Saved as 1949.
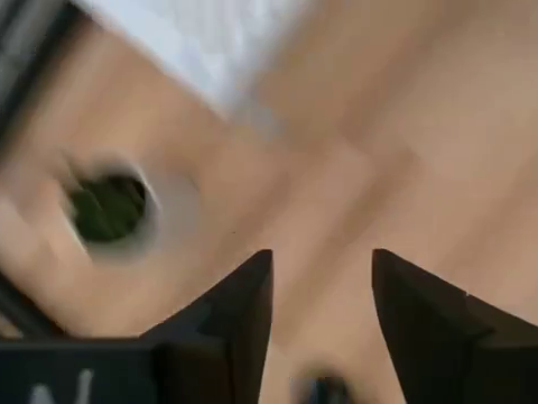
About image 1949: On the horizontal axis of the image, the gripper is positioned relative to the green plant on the right.
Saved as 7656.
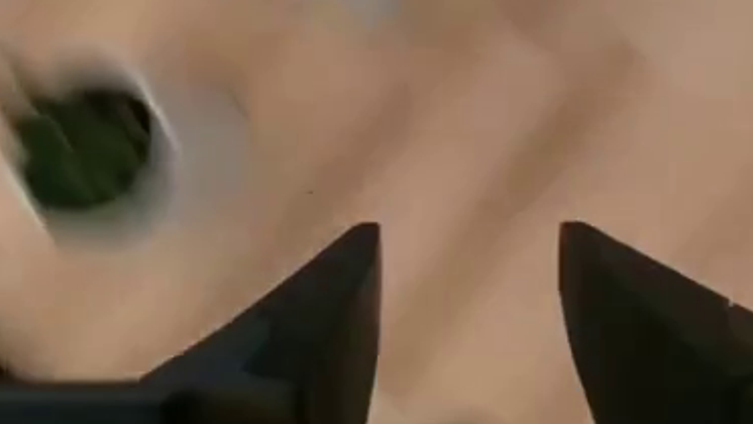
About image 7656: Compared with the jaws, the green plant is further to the left in the image.
